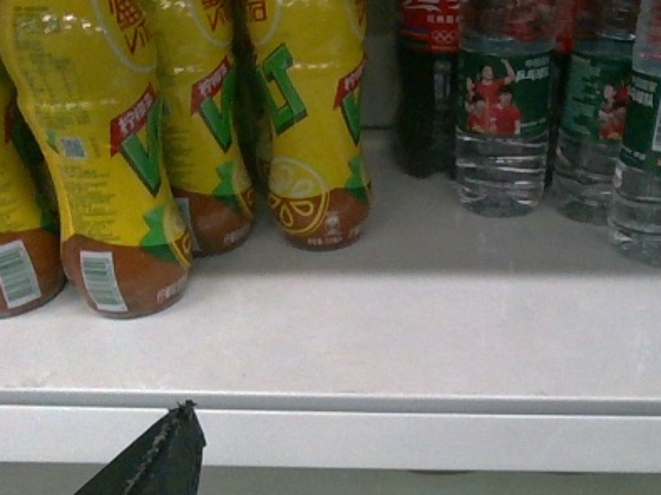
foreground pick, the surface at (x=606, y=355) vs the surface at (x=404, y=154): surface at (x=606, y=355)
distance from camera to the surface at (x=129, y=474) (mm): 83
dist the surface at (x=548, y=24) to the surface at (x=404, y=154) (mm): 168
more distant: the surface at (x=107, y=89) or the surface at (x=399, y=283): surface at (x=399, y=283)
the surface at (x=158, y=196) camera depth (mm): 365
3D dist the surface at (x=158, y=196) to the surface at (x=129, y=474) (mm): 295
